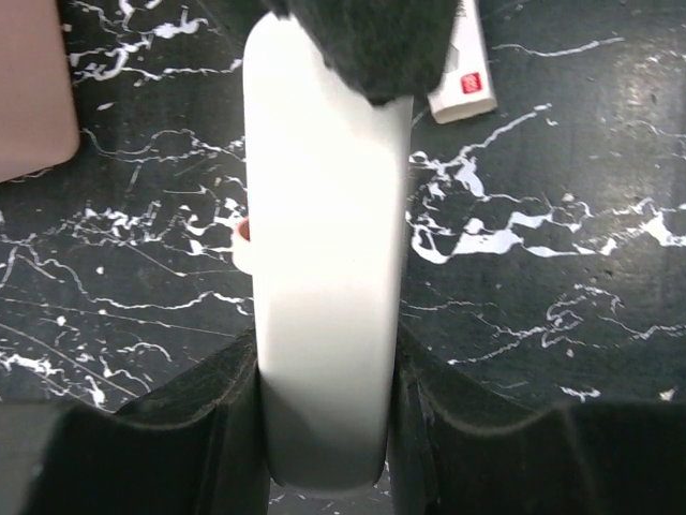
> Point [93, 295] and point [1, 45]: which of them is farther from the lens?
Point [93, 295].
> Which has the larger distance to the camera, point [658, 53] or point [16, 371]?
Point [16, 371].
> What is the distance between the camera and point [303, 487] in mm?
Approximately 105 mm.
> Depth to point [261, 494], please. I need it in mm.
Approximately 106 mm.
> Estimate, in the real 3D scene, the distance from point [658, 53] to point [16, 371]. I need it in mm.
Approximately 420 mm.
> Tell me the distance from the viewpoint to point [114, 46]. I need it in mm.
Approximately 280 mm.
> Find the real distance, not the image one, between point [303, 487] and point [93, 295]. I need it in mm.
Approximately 245 mm.
